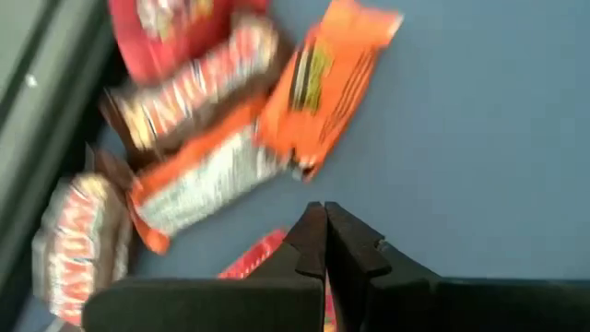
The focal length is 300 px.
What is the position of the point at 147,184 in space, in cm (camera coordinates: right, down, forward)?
(-6.5, 0.7, 12.9)

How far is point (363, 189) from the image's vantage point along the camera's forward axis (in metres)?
0.133

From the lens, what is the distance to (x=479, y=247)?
4.92 inches

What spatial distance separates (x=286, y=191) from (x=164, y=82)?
71 millimetres

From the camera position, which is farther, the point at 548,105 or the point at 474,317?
the point at 548,105

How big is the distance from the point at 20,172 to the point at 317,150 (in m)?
0.136

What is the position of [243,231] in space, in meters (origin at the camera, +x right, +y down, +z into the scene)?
(-0.025, 0.028, 0.137)

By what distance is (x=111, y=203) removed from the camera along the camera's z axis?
0.127 m

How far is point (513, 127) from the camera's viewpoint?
12.8 centimetres

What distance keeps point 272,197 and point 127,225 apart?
64 millimetres

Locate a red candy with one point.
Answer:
(251, 264)

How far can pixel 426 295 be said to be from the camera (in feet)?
0.122

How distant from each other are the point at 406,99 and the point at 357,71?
29 millimetres

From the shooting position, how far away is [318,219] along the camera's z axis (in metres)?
0.088

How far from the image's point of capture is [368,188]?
133mm

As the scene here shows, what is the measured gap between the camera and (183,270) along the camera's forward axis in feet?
0.455
